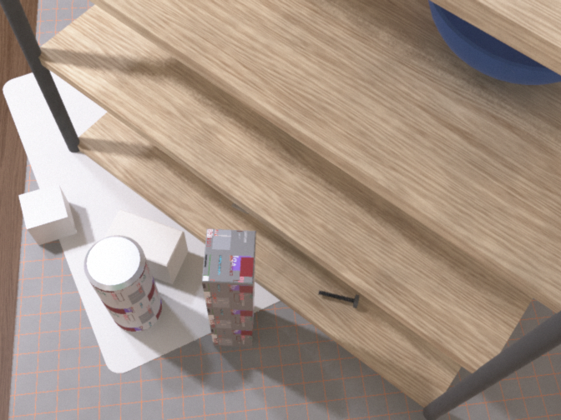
**Which is the closer of the two, the bolt at <341, 297> or the can at <123, 282>?**
can

**Along the viewing direction, how far away is the block at <154, 243>? Use centimetres.**
65.4

**camera distance: the point at <207, 14> less than the point at <93, 259>?**
Yes

